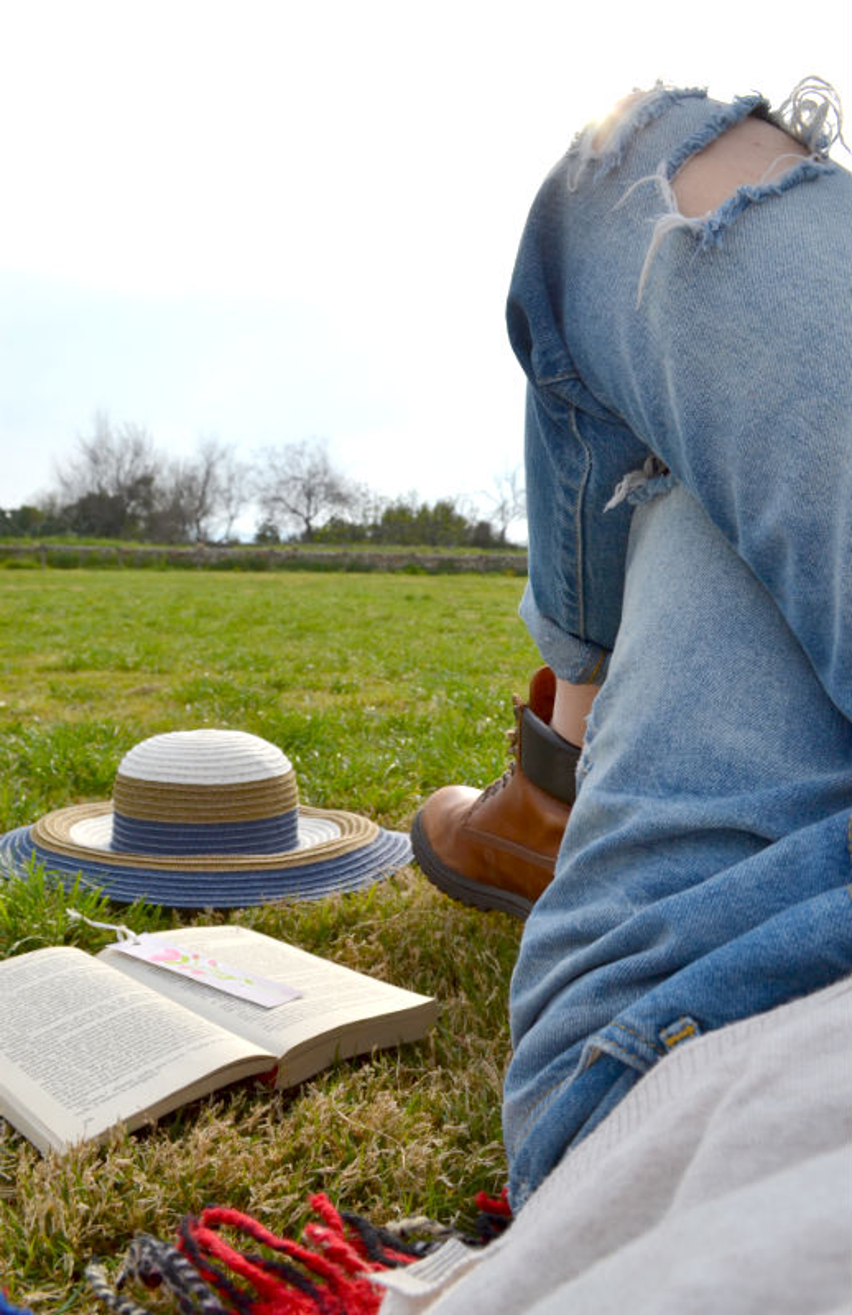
(1) How far does the brown leather boot lie from the point of view of this shot, in feet?
Solution: About 3.9 feet.
(2) How wide must the gripper open to fit around the brown leather boot, in feet?
Solution: About 0.3 feet.
(3) How long is the hat crown near column 204, row 796 at its longest point, in feet?
Solution: About 0.5 feet.
(4) Estimate depth: the hat crown near column 204, row 796. In feet, please.
Solution: About 4.3 feet.
